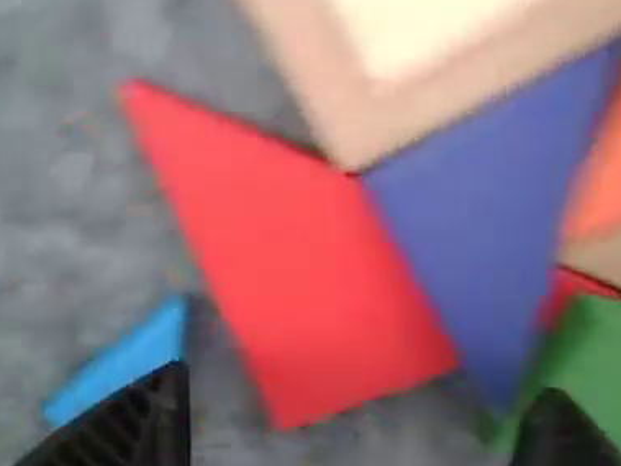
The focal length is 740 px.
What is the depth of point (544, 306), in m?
0.139
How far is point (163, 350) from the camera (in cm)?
13.9
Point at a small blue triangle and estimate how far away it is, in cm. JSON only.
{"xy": [153, 343], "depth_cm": 13.9}
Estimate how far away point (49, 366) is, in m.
0.148
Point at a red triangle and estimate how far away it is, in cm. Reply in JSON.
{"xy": [331, 319], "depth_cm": 14.1}
